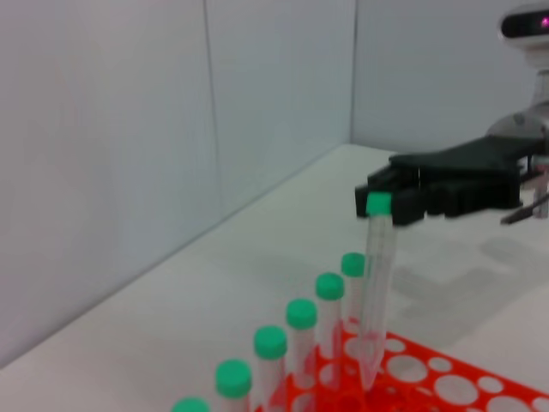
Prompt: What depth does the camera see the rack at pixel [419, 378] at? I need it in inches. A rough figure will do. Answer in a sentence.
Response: The distance from the camera to the rack at pixel [419, 378] is 16 inches.

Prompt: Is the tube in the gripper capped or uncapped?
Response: The tube in the gripper is capped.

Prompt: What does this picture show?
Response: A black robotic gripper holds a clear tube with a green cap near a red rack, with a row of similar tubes beside it.

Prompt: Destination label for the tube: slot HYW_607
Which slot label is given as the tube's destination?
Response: Slot HYW_607

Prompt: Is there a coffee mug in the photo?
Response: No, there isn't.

